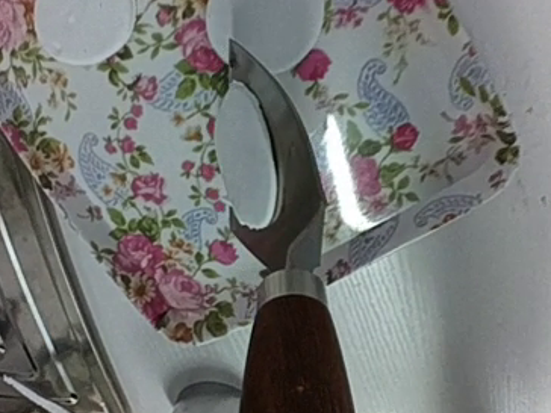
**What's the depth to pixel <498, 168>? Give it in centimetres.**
22.8 centimetres.

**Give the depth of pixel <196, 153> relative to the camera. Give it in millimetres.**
251 millimetres.

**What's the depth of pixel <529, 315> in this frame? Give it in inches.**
10.7 inches.

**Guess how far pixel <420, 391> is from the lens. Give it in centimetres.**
30.1 centimetres.

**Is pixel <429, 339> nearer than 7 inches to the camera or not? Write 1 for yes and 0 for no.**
0

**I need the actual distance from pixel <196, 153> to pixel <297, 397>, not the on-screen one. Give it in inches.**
6.8 inches.

